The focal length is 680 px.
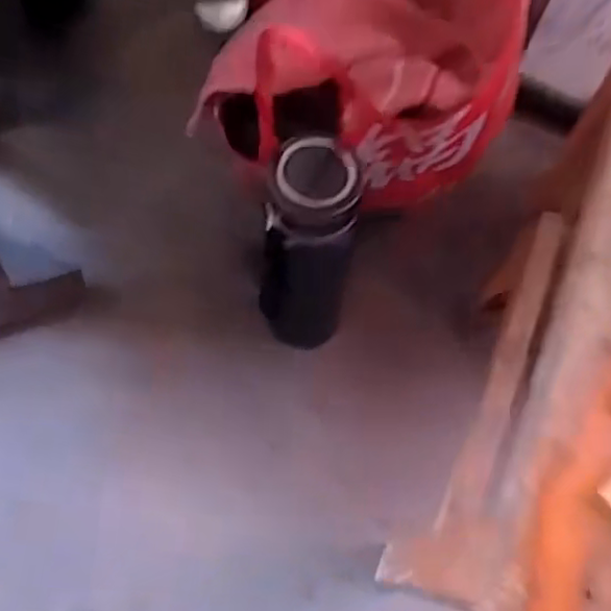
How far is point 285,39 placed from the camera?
0.369 meters

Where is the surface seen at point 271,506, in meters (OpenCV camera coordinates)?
(-0.032, 0.192, 0.651)

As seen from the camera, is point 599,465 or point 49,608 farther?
point 49,608

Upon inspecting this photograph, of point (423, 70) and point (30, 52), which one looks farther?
point (30, 52)

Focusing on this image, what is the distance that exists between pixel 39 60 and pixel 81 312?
307mm

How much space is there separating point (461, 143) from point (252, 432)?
0.335m

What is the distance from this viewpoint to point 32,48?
779mm

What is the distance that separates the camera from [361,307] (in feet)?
2.294

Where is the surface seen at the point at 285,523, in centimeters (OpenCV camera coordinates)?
(-1.9, 20.7, 64.7)

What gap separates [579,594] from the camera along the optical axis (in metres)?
0.209

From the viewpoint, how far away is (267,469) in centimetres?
66.3

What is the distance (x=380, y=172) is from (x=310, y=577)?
37.1 cm

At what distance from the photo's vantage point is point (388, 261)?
0.722 m

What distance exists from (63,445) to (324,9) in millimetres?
453

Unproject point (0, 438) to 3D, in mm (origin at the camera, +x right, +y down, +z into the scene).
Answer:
(-288, 126, 645)

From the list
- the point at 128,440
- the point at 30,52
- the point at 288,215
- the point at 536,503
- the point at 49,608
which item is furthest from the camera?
the point at 30,52

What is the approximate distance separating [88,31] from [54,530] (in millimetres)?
561

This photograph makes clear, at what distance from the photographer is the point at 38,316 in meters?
0.689

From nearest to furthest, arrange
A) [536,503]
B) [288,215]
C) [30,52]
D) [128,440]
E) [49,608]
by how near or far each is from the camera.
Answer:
[536,503] < [288,215] < [49,608] < [128,440] < [30,52]

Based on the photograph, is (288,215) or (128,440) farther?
(128,440)

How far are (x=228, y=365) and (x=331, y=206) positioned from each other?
26.6 cm

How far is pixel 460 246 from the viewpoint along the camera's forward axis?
29.51 inches

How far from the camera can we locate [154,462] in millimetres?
645
